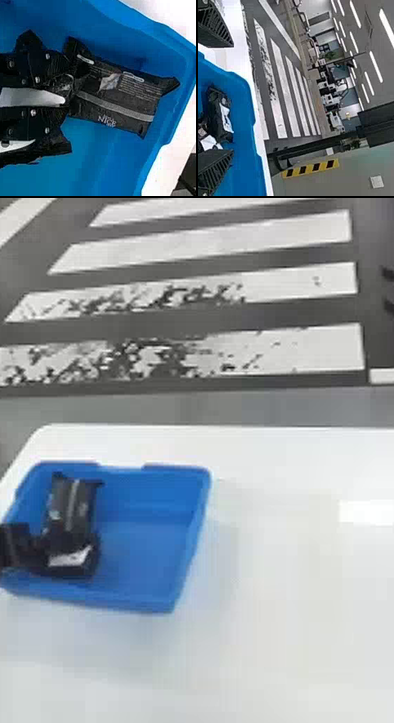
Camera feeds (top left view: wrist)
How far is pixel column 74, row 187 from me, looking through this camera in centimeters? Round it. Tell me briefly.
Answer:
Relative to the camera, pixel column 74, row 187 sits at a depth of 27 centimetres.
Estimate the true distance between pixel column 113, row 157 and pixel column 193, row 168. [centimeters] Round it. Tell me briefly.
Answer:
The 3D distance between pixel column 113, row 157 and pixel column 193, row 168 comes to 192 centimetres.
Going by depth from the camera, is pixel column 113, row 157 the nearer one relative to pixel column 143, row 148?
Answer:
nope
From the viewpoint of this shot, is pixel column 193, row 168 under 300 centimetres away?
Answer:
yep
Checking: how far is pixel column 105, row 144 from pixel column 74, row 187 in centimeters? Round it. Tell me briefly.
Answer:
Measured in 3D, the distance from pixel column 105, row 144 to pixel column 74, row 187 is 8 centimetres.
